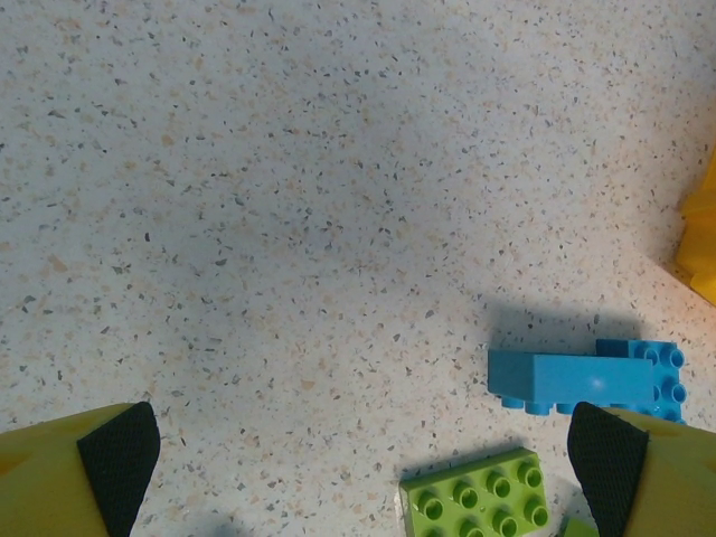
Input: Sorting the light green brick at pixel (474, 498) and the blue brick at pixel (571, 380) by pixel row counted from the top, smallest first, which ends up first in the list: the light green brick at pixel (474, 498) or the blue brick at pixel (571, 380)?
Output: the blue brick
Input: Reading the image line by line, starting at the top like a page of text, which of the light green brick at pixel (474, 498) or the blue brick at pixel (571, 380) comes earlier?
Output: the blue brick
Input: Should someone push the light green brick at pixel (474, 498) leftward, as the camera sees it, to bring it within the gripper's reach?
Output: yes
